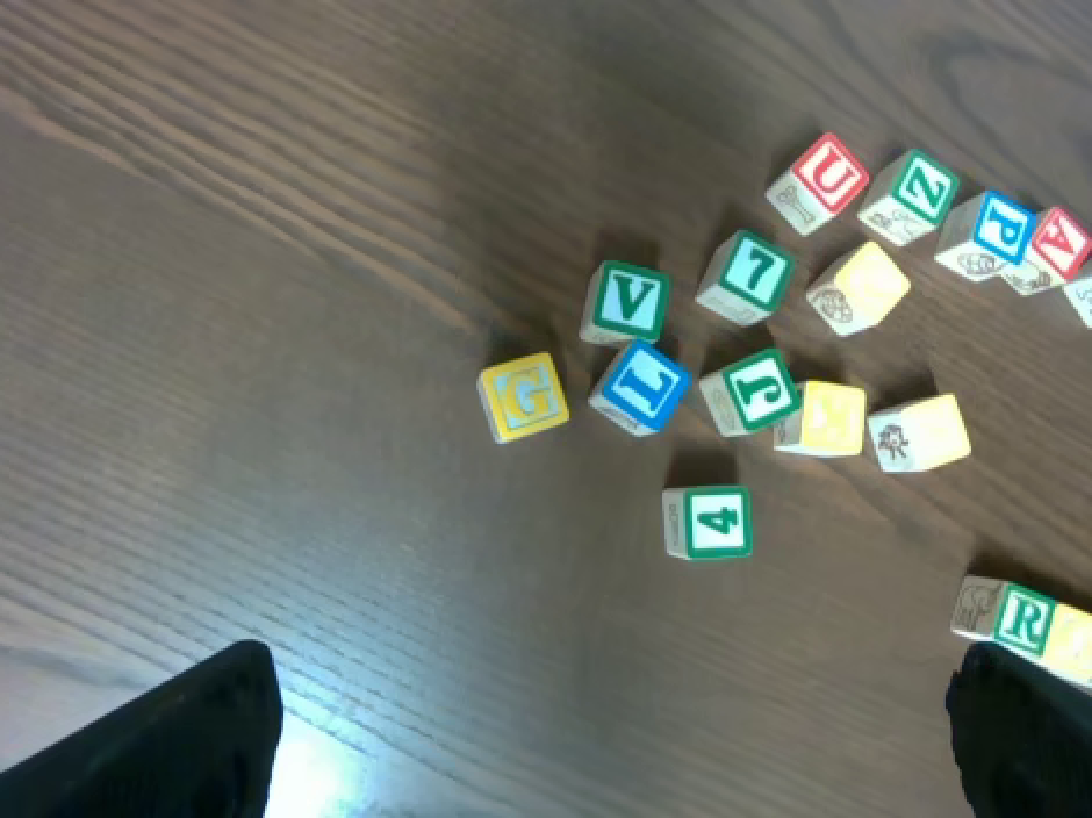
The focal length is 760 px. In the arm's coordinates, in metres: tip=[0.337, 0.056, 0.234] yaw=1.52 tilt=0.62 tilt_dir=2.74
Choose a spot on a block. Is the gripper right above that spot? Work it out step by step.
Block: at (860, 289)
Going straight down, the gripper lands at: (471, 559)
Error right in the picture ≈ 0.171 m
Error up in the picture ≈ 0.124 m
Picture right, in the arm's axes = (cos(yaw), sin(yaw)) = (cos(1.52), sin(1.52)) = (0.051, 0.999)
Picture up, in the arm's axes = (-sin(yaw), cos(yaw)) = (-0.999, 0.051)
Move = error right · picture right + error up · picture up = 0.171 · (0.051, 0.999) + 0.124 · (-0.999, 0.051) = (-0.115, 0.177) m
Goal = tip + move = (0.337, 0.056) + (-0.115, 0.177) = (0.222, 0.233) m
Length of the move = √((-0.115)² + 0.177²) = 0.211 m
Lined up (within 0.02 m)? 0.211 ≥ 0.02, so no
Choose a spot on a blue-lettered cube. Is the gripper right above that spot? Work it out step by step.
Blue-lettered cube: at (642, 386)
Going straight down, the gripper lands at: (471, 559)
Error right in the picture ≈ 0.067 m
Error up in the picture ≈ 0.074 m
Picture right, in the arm's axes = (cos(yaw), sin(yaw)) = (cos(1.52), sin(1.52)) = (0.051, 0.999)
Picture up, in the arm's axes = (-sin(yaw), cos(yaw)) = (-0.999, 0.051)
Move = error right · picture right + error up · picture up = 0.067 · (0.051, 0.999) + 0.074 · (-0.999, 0.051) = (-0.071, 0.071) m
Goal = tip + move = (0.337, 0.056) + (-0.071, 0.071) = (0.266, 0.127) m
Length of the move = √((-0.071)² + 0.071²) = 0.100 m
Lined up (within 0.02 m)? 0.100 ≥ 0.02, so no
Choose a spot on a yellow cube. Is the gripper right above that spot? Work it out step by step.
Yellow cube: at (819, 431)
Going straight down, the gripper lands at: (471, 559)
Error right in the picture ≈ 0.149 m
Error up in the picture ≈ 0.058 m
Picture right, in the arm's axes = (cos(yaw), sin(yaw)) = (cos(1.52), sin(1.52)) = (0.051, 0.999)
Picture up, in the arm's axes = (-sin(yaw), cos(yaw)) = (-0.999, 0.051)
Move = error right · picture right + error up · picture up = 0.149 · (0.051, 0.999) + 0.058 · (-0.999, 0.051) = (-0.050, 0.152) m
Goal = tip + move = (0.337, 0.056) + (-0.050, 0.152) = (0.287, 0.208) m
Length of the move = √((-0.050)² + 0.152²) = 0.160 m
Lined up (within 0.02 m)? 0.160 ≥ 0.02, so no
